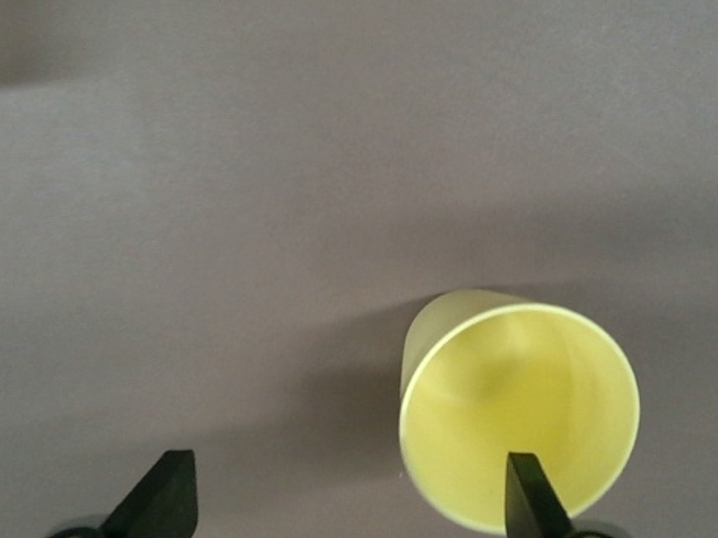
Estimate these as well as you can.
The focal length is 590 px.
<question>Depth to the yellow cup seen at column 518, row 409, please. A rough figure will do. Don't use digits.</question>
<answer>twenty-four centimetres</answer>
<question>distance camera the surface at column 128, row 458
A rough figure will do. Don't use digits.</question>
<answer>twenty-seven centimetres</answer>
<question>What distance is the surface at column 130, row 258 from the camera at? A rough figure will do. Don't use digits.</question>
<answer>twenty-five centimetres</answer>
